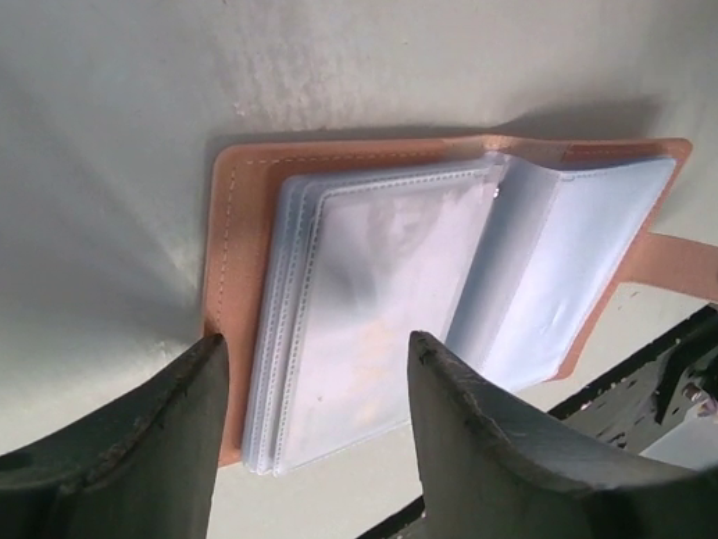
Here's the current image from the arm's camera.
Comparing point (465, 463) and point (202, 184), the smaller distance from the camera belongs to point (465, 463).
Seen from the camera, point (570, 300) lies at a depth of 0.207 m.
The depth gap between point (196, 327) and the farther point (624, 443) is 0.229 m.
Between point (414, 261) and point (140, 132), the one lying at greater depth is point (414, 261).
